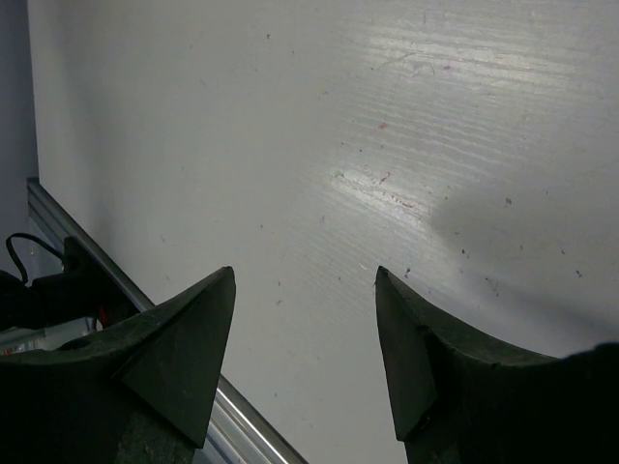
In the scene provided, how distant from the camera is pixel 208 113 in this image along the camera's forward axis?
0.295 meters

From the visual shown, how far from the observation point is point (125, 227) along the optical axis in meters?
0.429

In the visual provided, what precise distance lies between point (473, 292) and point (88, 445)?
0.542 feet

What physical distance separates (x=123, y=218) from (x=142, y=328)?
0.390 metres

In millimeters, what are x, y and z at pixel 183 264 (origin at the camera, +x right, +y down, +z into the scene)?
(-126, 32, 357)

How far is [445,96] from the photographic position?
0.175m

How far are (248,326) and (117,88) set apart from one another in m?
0.283

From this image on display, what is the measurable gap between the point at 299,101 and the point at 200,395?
18.0 cm

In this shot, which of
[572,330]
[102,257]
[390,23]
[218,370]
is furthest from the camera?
[102,257]

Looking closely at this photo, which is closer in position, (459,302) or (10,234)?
(459,302)

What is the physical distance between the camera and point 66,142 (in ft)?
1.684

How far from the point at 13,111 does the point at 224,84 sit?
0.524 meters

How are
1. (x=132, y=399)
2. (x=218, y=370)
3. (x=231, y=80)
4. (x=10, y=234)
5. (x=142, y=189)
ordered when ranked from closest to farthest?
(x=132, y=399) < (x=218, y=370) < (x=231, y=80) < (x=142, y=189) < (x=10, y=234)

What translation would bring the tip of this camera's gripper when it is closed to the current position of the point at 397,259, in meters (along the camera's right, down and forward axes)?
(0.049, -0.002, 0.057)

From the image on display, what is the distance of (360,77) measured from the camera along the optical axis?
0.203 meters

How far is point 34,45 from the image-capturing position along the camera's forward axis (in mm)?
537

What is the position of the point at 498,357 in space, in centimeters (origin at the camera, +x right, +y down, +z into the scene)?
(3.2, 2.2, 6.6)

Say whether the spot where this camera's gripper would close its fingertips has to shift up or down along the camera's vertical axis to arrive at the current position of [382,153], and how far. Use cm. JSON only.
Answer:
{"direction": "up", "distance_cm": 5.9}

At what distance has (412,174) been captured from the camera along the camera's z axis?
19.2 cm

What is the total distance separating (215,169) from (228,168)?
0.059 feet

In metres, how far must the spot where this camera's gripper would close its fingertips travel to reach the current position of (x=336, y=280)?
0.091

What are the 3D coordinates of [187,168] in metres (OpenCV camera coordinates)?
(-0.113, -0.053, 0.328)

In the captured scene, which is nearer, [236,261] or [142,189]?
[236,261]

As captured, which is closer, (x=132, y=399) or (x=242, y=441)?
(x=132, y=399)

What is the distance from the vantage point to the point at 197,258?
33.9 centimetres

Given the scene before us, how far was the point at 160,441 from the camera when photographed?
0.267 ft

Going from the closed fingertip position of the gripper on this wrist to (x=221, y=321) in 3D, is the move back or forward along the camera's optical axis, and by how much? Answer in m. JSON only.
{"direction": "back", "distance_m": 0.020}
